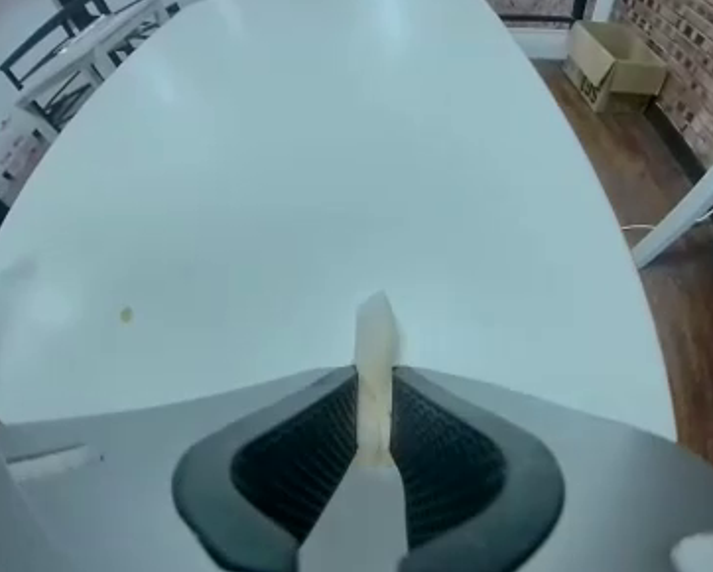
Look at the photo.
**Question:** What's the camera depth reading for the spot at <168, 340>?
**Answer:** 0.136m

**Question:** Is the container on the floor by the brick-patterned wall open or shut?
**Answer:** It is open at the top.

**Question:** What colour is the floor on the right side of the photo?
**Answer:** The floor is brown.

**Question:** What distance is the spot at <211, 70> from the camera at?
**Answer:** 0.244m

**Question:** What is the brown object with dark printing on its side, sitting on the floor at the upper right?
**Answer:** A cardboard box.

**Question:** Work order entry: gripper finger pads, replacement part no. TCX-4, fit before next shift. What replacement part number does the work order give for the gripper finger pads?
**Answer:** TCX-4

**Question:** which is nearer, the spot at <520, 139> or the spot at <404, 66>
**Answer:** the spot at <520, 139>

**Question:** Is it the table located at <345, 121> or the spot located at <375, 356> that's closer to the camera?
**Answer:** the spot located at <375, 356>

